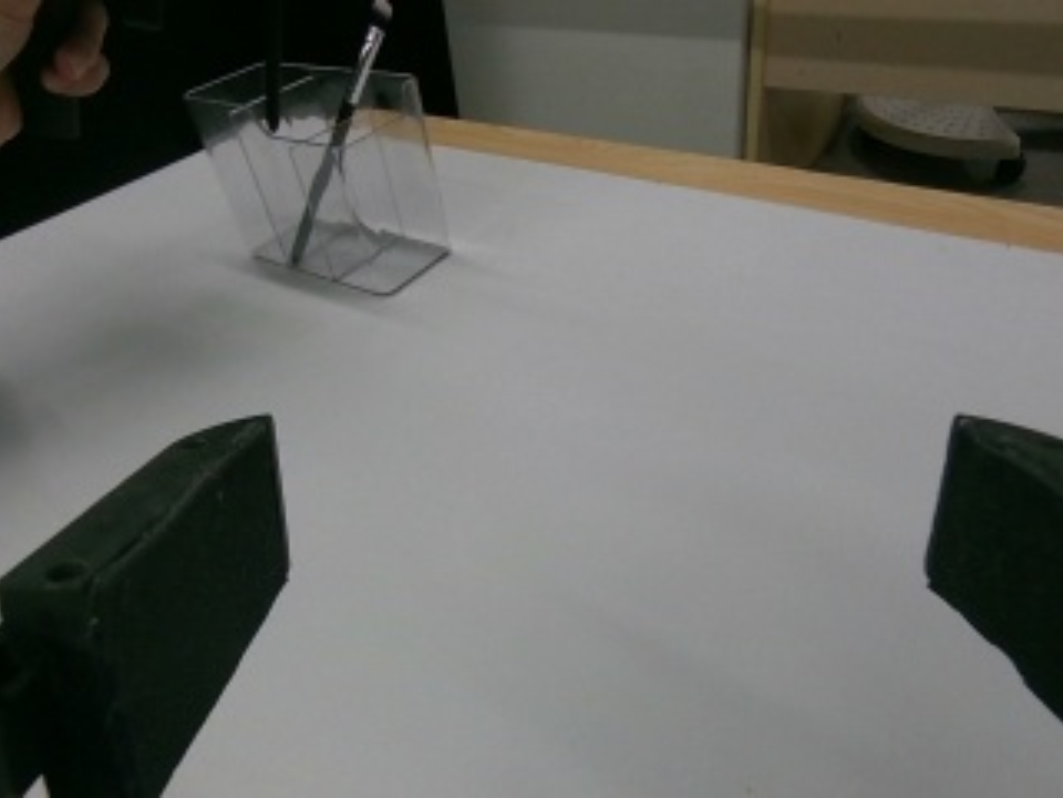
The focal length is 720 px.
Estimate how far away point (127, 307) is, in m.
0.42
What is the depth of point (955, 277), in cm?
34.9
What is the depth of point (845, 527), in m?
0.24
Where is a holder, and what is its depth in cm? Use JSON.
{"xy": [367, 241], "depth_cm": 37.7}
